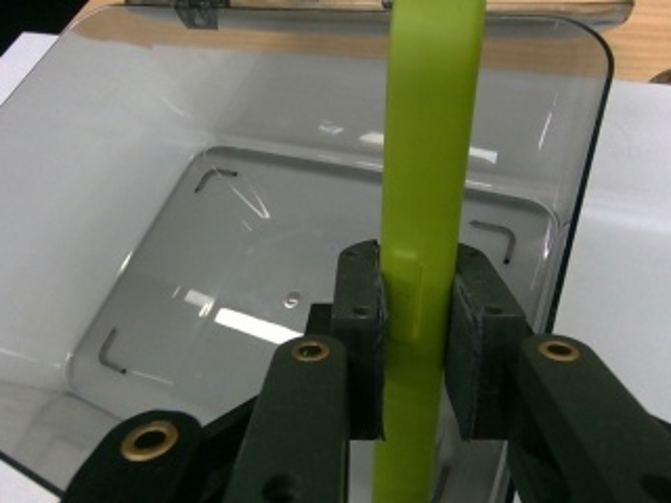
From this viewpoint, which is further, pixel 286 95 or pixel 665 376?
pixel 286 95

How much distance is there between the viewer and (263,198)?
0.876 ft

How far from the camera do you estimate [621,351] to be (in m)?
0.173

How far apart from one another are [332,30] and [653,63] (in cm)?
20.2

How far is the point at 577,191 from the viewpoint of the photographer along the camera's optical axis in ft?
0.366

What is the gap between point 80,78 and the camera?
22.7 cm

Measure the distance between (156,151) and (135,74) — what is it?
0.152ft

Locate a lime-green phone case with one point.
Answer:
(426,210)

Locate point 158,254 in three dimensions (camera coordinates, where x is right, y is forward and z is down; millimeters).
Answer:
(-102, 271, 2)

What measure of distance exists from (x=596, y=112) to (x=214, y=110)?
0.245 meters

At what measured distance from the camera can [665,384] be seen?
0.163 m

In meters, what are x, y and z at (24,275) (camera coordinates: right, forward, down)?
(-0.147, 0.226, 0.011)

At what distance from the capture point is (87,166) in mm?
242

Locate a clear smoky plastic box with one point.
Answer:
(84,210)

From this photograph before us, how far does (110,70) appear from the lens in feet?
0.774

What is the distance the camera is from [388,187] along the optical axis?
0.070 m

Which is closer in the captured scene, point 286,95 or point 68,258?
point 68,258

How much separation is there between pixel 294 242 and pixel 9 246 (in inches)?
5.10

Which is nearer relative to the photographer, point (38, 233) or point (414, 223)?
point (414, 223)
